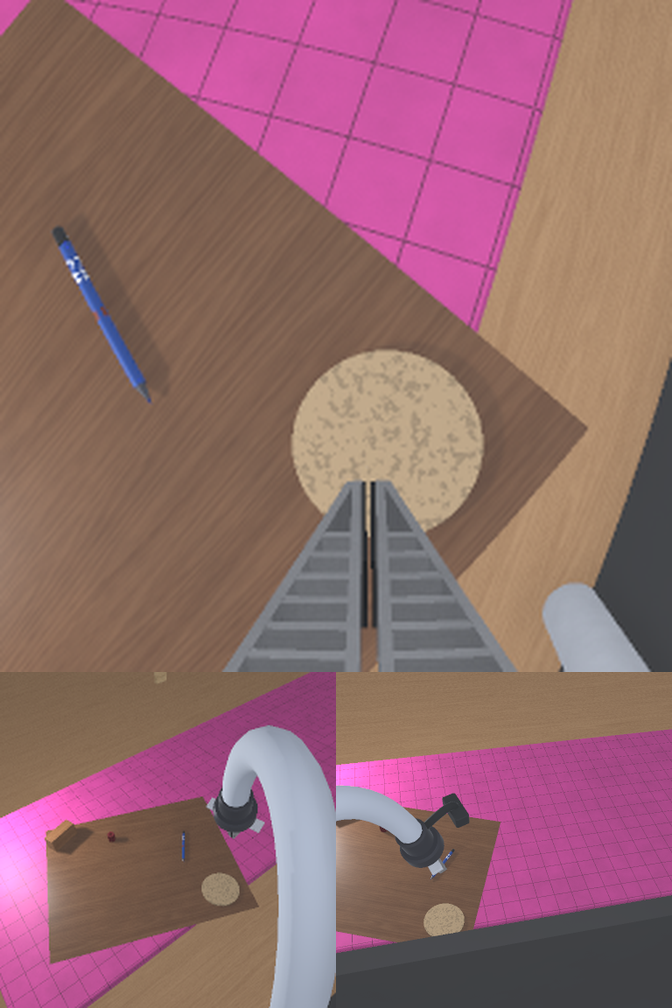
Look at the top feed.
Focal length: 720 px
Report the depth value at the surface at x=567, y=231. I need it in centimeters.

roughly 99.3 centimeters

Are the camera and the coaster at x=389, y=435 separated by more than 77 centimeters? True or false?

false

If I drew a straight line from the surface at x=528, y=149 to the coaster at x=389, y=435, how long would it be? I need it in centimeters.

roughly 16.0 centimeters

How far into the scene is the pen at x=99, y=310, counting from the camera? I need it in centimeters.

roughly 36.8 centimeters

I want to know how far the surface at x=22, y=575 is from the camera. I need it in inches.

roughly 14.8 inches

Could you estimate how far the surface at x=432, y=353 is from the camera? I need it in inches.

roughly 13.8 inches

